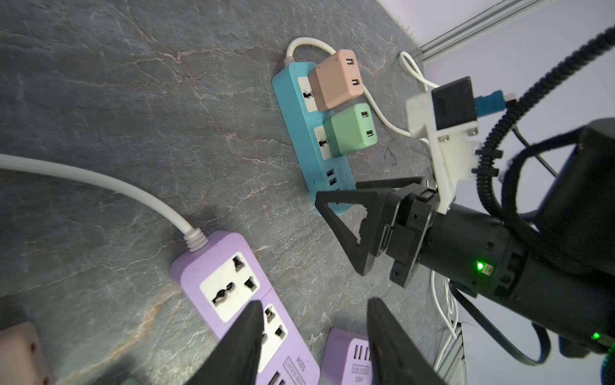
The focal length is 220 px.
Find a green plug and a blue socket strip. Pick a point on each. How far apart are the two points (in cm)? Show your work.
Green plug: pixel (349, 130), depth ≈ 21.6 cm
Blue socket strip: pixel (293, 110), depth ≈ 22.8 cm
Gap across the image ≈ 6.1 cm
Depth gap = 22.8 - 21.6 = 1.2 cm
Total distance = √(gap across the image² + depth gap²) = √(6.1² + 1.2²) = 6.2 cm
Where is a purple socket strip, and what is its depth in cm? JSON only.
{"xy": [232, 286], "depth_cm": 15.9}
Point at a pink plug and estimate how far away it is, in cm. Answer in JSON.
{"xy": [336, 79], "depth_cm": 20.7}
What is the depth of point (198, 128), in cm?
17.9
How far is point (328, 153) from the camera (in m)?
0.240
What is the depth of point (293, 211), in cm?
23.8
